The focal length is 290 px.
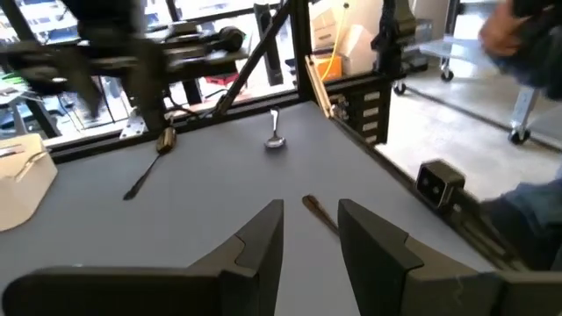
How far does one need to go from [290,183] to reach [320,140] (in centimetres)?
13.4

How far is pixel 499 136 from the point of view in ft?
6.320

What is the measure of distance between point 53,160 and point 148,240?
0.384 m

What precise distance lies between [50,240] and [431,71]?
3.590 m

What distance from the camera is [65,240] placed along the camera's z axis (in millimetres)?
396

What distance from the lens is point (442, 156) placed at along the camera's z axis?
181.8 centimetres

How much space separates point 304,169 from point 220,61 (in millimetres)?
700

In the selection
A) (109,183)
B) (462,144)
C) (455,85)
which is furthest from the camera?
(455,85)

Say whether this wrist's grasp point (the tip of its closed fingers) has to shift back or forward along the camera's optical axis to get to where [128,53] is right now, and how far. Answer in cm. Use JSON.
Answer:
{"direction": "forward", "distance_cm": 17.0}

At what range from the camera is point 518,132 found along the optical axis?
1804mm

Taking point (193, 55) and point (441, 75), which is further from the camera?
point (441, 75)

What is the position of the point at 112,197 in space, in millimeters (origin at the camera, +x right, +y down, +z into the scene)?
(-285, 60, 470)

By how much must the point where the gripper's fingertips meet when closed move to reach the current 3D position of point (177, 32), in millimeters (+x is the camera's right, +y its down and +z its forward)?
(-119, -151, 180)

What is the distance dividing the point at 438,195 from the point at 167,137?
507 mm

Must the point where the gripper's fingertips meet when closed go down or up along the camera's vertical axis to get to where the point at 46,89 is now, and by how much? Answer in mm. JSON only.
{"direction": "up", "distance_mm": 88}

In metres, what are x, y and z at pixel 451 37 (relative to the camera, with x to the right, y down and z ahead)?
(1.600, -1.177, 2.680)

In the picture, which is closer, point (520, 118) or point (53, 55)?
point (53, 55)

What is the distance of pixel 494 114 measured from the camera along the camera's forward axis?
7.121 ft

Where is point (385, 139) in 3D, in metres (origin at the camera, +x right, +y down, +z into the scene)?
(0.295, -0.063, 0.826)

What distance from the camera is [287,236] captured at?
0.352 m

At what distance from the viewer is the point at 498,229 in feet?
0.982

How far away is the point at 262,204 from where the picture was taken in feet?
1.342

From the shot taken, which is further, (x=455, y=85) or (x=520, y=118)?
(x=455, y=85)

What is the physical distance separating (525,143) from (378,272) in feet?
7.666

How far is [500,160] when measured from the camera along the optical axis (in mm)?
1709

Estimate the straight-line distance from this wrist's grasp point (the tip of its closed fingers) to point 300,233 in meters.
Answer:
0.255

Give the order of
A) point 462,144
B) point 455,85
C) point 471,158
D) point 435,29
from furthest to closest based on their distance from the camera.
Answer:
1. point 435,29
2. point 455,85
3. point 462,144
4. point 471,158
